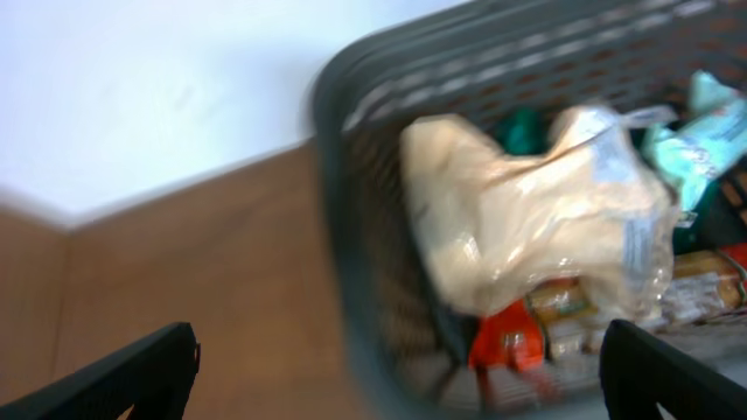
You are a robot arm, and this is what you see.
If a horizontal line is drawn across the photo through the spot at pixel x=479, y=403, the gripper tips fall above it.
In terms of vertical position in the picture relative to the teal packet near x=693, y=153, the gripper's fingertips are further down.
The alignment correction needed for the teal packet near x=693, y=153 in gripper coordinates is 29 cm to the right and 3 cm down.
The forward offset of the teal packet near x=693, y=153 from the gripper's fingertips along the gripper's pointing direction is 26 cm.
